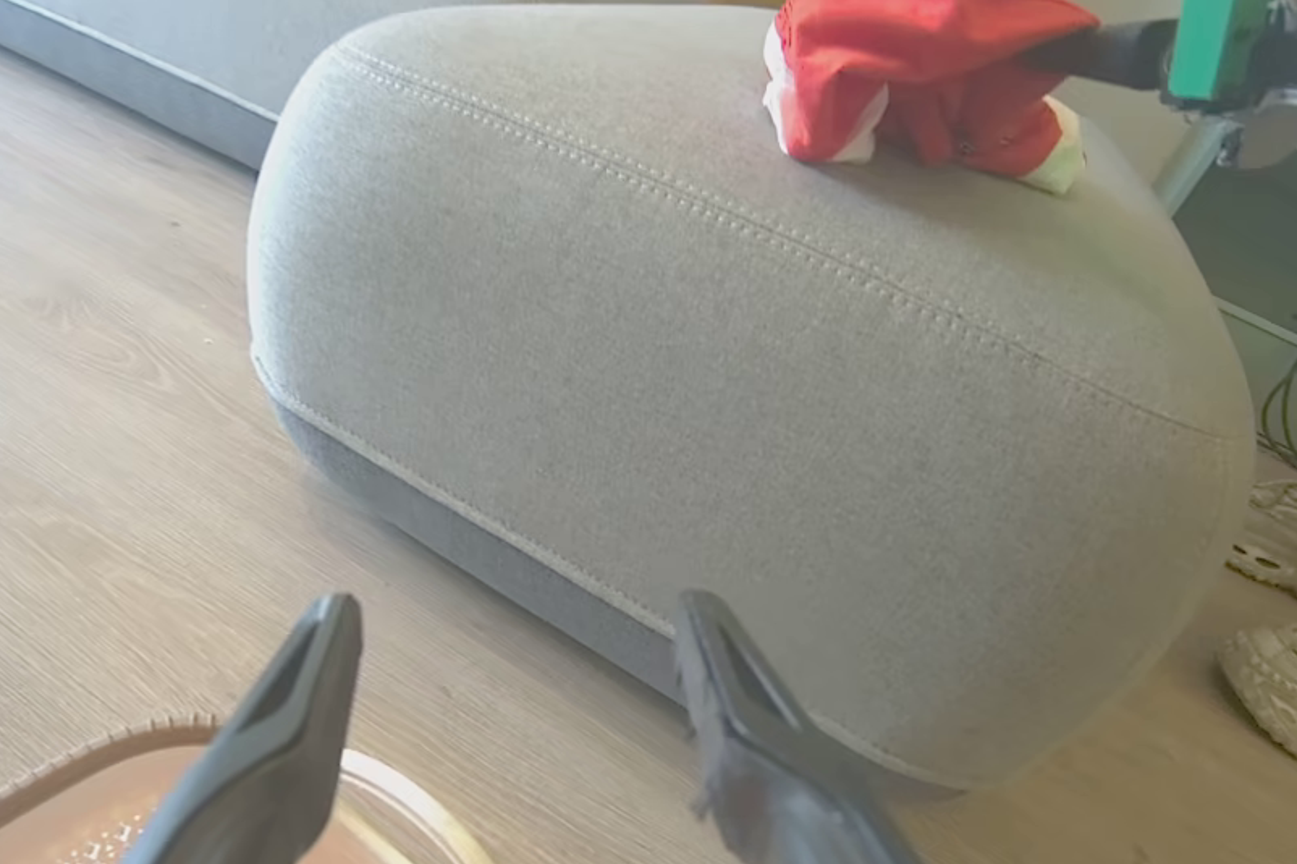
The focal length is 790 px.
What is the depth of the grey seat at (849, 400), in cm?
42.0
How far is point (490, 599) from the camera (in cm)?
62.1
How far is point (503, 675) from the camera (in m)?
0.568
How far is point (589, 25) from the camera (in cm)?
48.4
